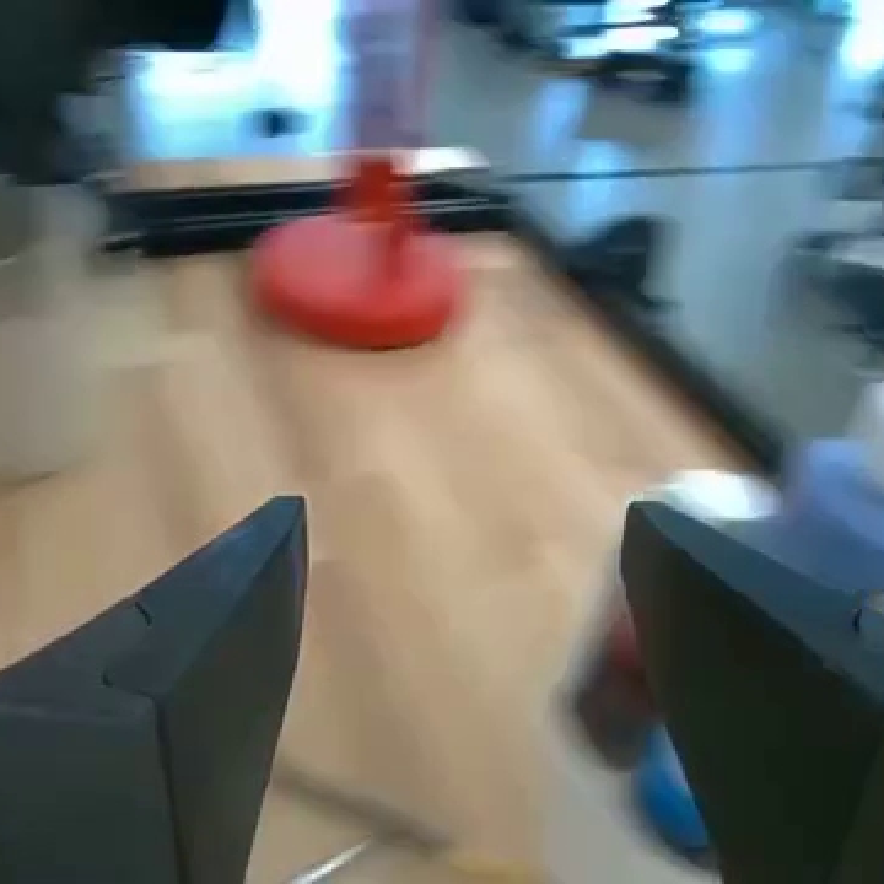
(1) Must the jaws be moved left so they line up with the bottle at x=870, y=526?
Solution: No.
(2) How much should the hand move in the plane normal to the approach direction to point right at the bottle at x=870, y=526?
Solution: Right by 11.5 cm, then down by 3.9 cm.
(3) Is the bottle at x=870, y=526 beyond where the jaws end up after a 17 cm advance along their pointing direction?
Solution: No.
